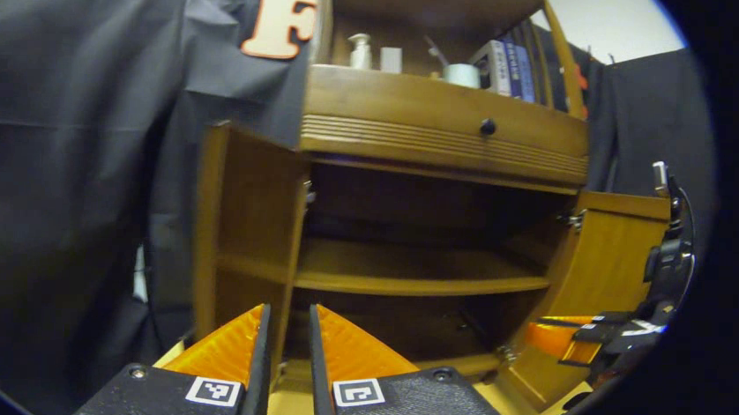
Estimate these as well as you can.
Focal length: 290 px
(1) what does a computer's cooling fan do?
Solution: moves heat away from the components
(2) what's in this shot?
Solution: A wide-angle view of a wooden cabinet standing open with empty lower shelves, a few items on top, dark cloth behind it and orange-tipped gripper fingers in front.
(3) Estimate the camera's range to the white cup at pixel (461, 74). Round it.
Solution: Its depth is about 52 cm.
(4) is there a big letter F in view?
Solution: Yes, there's a letter F near the top left.
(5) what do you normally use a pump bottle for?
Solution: dispensing soap or lotion
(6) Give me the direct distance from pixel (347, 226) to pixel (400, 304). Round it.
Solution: It comes to 31 cm.
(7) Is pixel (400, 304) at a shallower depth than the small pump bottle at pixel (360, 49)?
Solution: no
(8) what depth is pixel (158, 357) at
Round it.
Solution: About 57 cm from the camera.
